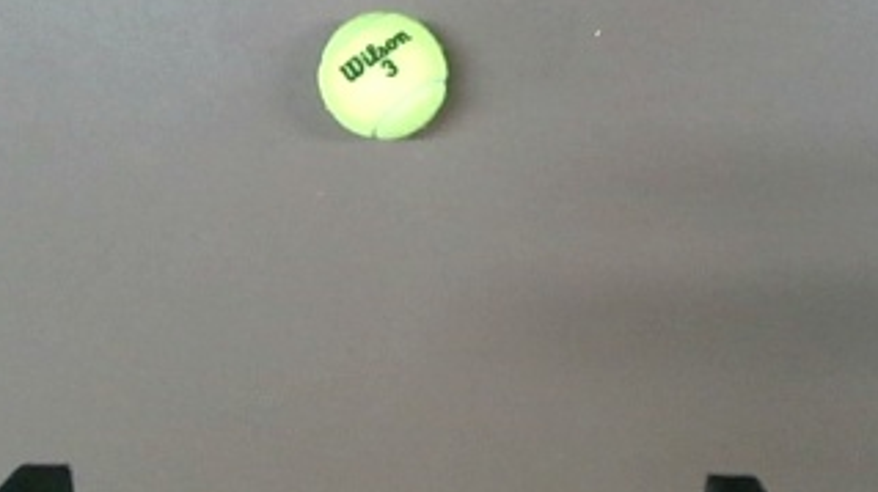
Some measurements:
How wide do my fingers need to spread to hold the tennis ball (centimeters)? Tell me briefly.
The tennis ball measures 6.8 cm across.
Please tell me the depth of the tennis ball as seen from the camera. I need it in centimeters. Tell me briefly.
The estimated depth of the tennis ball from the camera is 55.1 cm.
